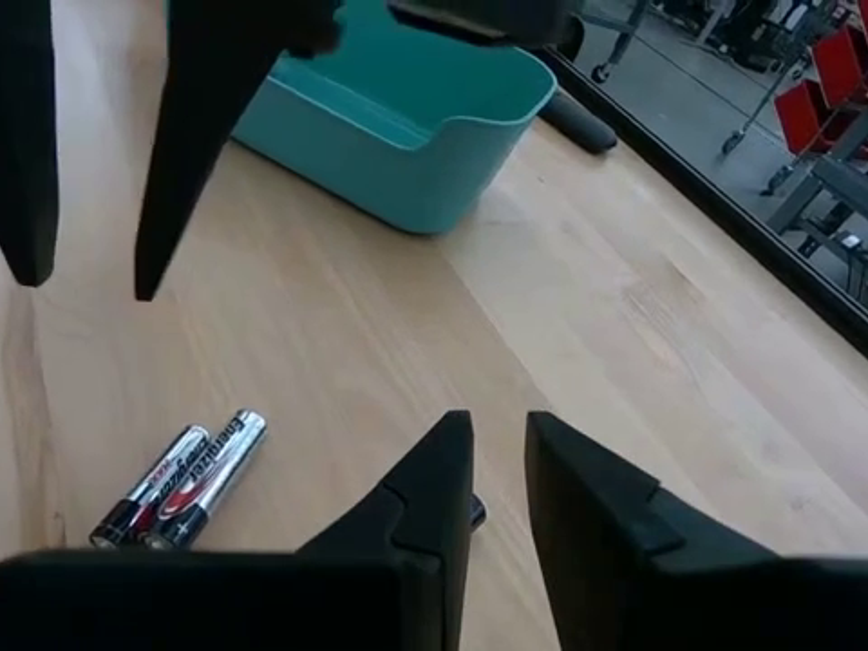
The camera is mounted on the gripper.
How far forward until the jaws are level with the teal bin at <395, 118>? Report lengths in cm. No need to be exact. 33 cm
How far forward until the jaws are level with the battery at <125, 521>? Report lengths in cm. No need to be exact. 4 cm
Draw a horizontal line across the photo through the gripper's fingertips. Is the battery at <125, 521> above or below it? below
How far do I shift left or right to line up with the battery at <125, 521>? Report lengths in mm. left: 100 mm
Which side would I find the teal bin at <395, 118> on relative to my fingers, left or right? left
